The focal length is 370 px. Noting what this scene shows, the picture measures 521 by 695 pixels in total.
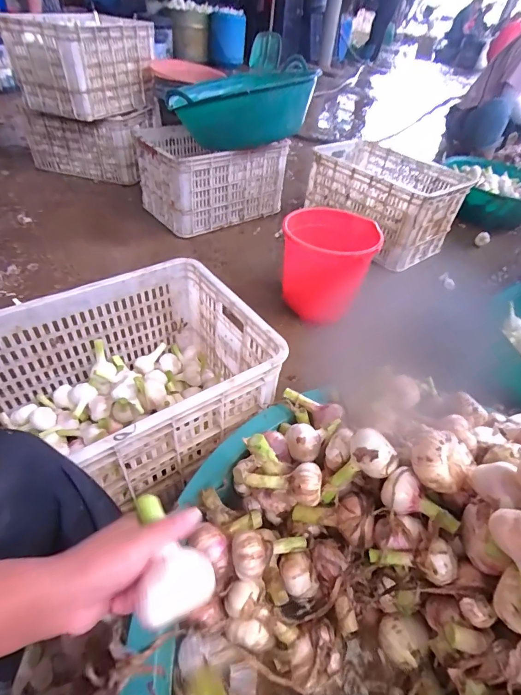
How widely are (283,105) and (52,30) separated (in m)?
0.94

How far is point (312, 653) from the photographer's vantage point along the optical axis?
42.2 cm

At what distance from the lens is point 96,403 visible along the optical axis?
2.434 feet

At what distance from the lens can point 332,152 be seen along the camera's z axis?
60.93 inches

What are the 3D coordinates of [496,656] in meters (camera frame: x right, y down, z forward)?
(0.218, 0.286, 0.339)

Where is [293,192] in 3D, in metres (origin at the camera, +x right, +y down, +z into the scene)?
(0.159, -0.745, 1.764)

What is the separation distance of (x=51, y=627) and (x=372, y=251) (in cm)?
93.3

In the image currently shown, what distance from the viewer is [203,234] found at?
145.1 centimetres

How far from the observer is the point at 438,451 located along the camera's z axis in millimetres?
382

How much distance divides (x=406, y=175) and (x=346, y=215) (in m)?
0.66

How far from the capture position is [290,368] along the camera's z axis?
3.166 ft

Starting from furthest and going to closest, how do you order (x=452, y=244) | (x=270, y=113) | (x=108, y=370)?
(x=452, y=244) → (x=270, y=113) → (x=108, y=370)

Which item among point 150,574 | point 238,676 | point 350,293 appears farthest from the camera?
point 350,293

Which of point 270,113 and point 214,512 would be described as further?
point 270,113

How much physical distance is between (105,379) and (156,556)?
1.811 feet

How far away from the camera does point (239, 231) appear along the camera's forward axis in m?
1.52

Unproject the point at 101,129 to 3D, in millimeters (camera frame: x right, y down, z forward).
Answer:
(-708, -968, 1628)

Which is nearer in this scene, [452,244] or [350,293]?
[350,293]

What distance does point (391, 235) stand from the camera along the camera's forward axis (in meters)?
1.35

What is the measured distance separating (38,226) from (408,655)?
1.66 meters

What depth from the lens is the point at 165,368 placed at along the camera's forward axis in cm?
85.3

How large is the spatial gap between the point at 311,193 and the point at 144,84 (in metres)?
0.96

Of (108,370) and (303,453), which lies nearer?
(303,453)
